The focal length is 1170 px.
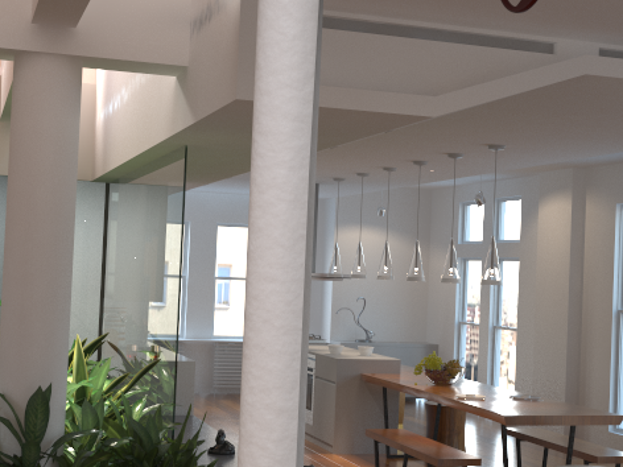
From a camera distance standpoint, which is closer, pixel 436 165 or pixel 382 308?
pixel 436 165

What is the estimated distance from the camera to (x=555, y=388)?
453 inches

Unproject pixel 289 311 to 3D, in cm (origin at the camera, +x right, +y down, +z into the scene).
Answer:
(-3, 12, 185)

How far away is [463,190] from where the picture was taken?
46.6 feet

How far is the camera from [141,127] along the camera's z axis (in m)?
7.32

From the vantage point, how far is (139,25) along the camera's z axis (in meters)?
5.82

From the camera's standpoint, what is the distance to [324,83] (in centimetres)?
505

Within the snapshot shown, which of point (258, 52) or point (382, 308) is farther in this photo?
point (382, 308)

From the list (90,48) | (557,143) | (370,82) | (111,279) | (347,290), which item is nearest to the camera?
(370,82)

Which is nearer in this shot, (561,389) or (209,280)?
(561,389)

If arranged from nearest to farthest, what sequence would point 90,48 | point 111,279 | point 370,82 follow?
point 370,82 < point 90,48 < point 111,279

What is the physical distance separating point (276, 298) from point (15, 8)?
4211mm

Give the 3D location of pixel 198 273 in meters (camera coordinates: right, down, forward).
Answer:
(-1.41, 0.51, 14.82)

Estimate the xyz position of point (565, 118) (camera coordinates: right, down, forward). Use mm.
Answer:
(1470, -669, 6706)

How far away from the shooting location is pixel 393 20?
16.9ft

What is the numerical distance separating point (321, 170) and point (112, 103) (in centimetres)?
267

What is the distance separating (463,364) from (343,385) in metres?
4.21

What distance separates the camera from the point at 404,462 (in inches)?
349

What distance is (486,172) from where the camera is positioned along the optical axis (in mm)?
10315

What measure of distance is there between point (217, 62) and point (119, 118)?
10.9ft

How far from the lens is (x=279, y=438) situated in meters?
1.84

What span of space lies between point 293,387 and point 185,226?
13.2m

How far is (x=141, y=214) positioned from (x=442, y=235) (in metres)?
7.20
